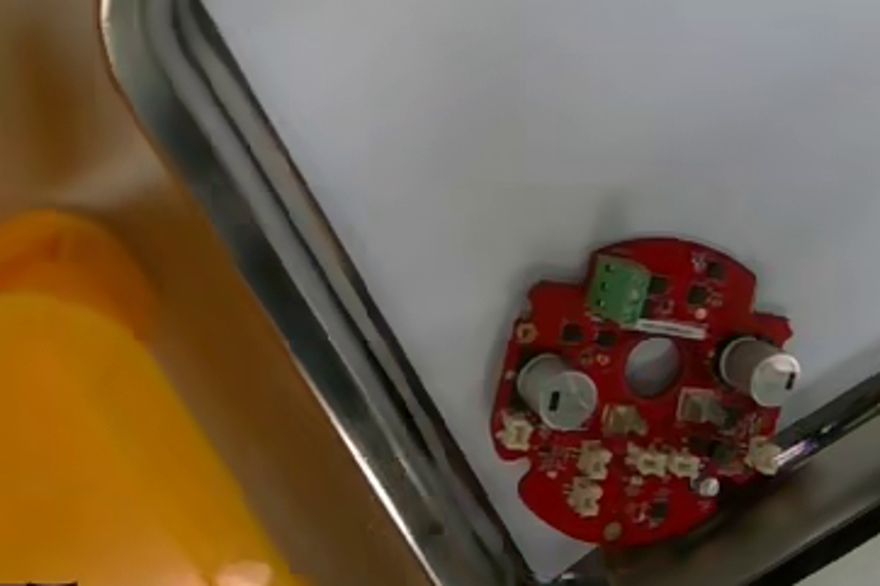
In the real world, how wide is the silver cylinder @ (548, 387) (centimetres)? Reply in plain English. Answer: 2.1 centimetres or so.
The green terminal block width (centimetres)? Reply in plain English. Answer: Around 1.5 centimetres, I'd say.
